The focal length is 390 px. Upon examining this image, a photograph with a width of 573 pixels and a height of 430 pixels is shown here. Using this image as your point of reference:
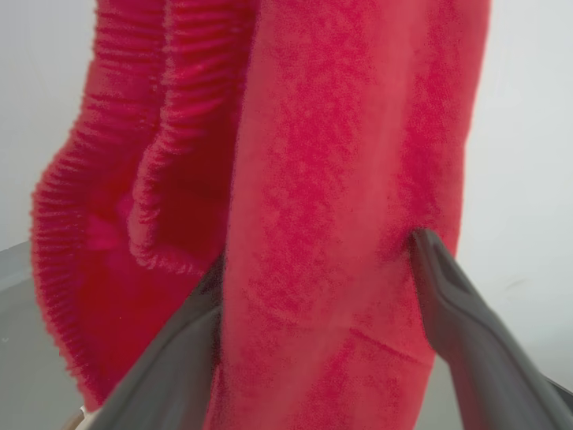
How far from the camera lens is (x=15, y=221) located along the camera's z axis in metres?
0.692

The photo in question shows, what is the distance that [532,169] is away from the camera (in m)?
0.610

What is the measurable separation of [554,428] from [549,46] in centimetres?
65.6

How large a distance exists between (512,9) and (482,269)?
435mm

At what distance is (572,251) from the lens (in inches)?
23.90

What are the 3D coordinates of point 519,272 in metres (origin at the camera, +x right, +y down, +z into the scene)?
(0.416, 0.103, 0.673)

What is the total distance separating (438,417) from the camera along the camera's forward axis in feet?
2.153

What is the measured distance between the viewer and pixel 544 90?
1.859ft

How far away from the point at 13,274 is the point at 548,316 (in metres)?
0.981

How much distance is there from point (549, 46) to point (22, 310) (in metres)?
0.954

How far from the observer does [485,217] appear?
681 millimetres

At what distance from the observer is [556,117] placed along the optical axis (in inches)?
22.30

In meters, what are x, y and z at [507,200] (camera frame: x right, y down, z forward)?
(0.377, -0.025, 0.648)

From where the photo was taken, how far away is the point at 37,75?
0.625 m

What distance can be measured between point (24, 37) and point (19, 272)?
1.363 feet

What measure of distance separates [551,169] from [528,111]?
0.098 meters

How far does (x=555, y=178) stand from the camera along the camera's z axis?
59.1cm

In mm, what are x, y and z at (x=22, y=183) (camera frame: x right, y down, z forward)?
(-440, -52, 673)
